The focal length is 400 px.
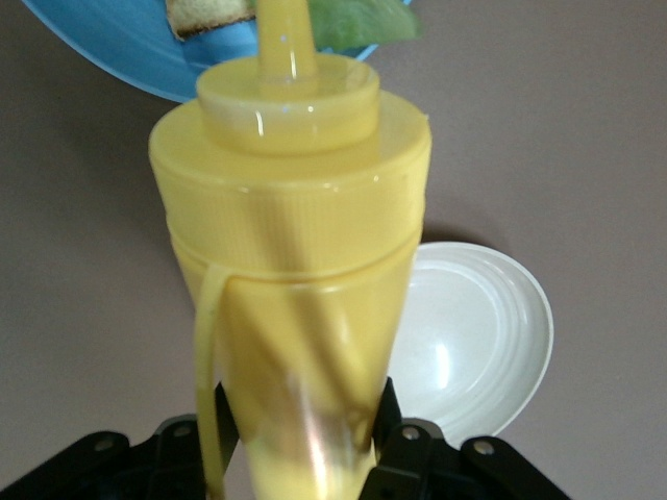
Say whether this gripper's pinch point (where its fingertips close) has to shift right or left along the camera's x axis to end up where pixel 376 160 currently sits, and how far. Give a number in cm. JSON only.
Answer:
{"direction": "right", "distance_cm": 1.9}

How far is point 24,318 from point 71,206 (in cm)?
8.1

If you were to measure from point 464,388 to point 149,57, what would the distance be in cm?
31.4

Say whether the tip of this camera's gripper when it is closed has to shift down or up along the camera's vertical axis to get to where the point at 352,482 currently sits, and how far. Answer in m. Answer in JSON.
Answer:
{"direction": "down", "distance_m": 0.020}

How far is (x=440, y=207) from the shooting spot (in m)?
0.267

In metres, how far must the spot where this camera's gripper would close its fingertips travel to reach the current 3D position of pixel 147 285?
0.145

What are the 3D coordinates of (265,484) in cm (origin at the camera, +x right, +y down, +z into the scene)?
(-2.5, 8.1, 13.9)

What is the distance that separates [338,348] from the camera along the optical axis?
95 mm

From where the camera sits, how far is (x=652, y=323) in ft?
1.144

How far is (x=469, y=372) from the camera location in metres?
0.324

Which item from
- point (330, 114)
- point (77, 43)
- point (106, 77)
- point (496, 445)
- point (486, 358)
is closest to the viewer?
point (330, 114)

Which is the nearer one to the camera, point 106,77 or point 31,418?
point 106,77

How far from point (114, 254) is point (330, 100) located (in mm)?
211

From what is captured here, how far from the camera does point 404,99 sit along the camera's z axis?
0.759 ft

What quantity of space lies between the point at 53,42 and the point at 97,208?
0.085 meters

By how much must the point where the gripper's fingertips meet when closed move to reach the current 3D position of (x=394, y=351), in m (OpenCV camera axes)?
(0.055, 0.015, 0.139)

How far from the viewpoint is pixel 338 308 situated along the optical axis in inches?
3.39

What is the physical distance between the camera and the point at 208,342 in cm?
9.0

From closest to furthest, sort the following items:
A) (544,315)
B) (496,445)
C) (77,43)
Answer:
1. (496,445)
2. (77,43)
3. (544,315)

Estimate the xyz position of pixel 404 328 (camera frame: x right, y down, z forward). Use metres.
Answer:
(0.050, 0.056, 0.295)

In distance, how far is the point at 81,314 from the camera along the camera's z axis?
0.826ft

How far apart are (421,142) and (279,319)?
0.633ft

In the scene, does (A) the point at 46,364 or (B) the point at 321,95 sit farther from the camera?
(A) the point at 46,364

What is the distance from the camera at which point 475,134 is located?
0.831ft

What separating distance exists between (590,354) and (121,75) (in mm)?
400

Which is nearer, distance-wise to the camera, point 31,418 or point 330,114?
point 330,114

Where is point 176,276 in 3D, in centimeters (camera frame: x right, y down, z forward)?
(-10.1, 1.6, 25.4)
